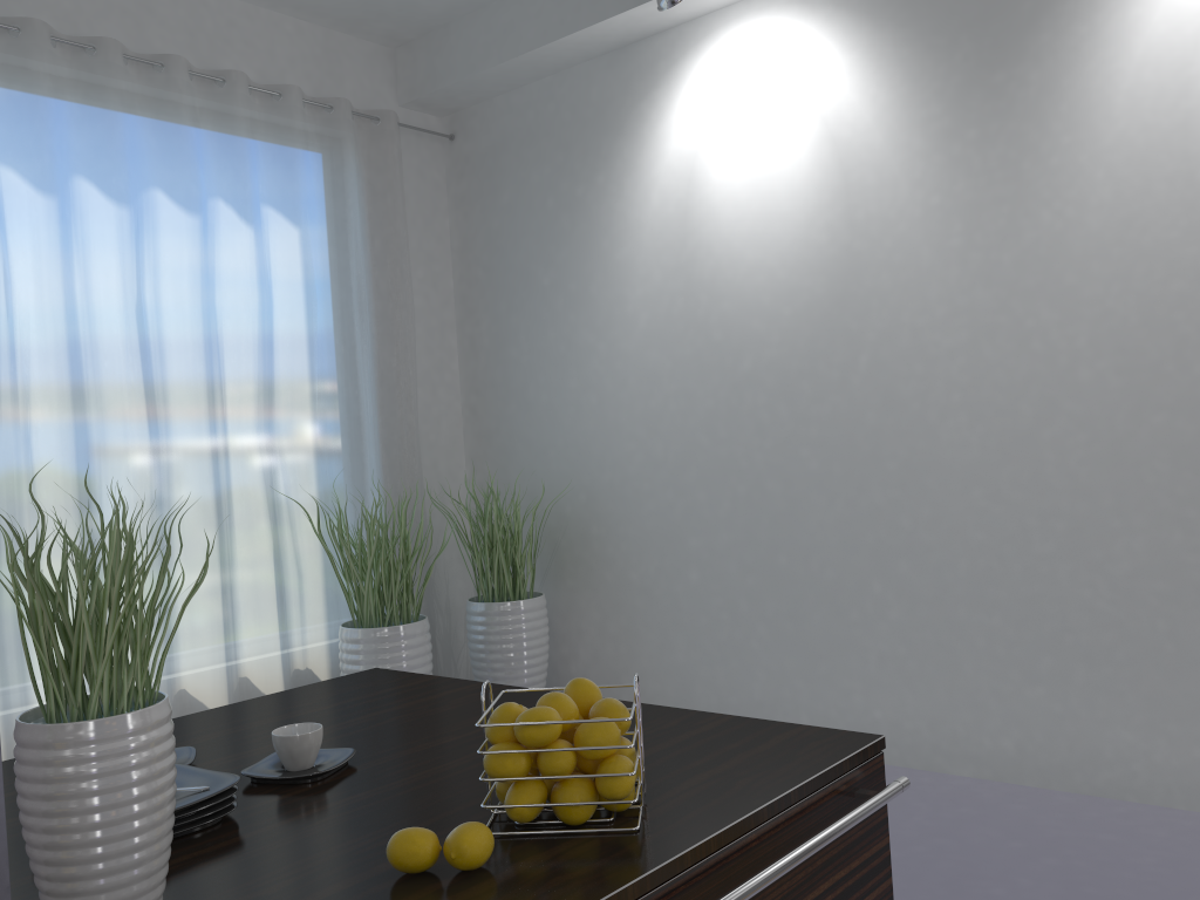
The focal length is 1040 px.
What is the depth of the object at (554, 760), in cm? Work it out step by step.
Edge pixels: (537, 758), (576, 758)
Real size ≈ 5.1 cm
Apparent size = 576 - 537 = 39 px
Depth = focal length × real size / apparent size = 1040 × 5.1 / 39 = 136.0 cm
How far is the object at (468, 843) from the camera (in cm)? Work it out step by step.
Edge pixels: (443, 846), (494, 846)
Real size ≈ 5.9 cm
Apparent size = 494 - 443 = 51 px
Depth = focal length × real size / apparent size = 1040 × 5.9 / 51 = 120.3 cm
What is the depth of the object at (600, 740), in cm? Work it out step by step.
Edge pixels: (574, 741), (621, 741)
Real size ≈ 6.1 cm
Apparent size = 621 - 574 = 47 px
Depth = focal length × real size / apparent size = 1040 × 6.1 / 47 = 135.0 cm
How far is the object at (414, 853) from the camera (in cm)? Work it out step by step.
Edge pixels: (386, 849), (441, 849)
Real size ≈ 6.4 cm
Apparent size = 441 - 386 = 55 px
Depth = focal length × real size / apparent size = 1040 × 6.4 / 55 = 121.0 cm
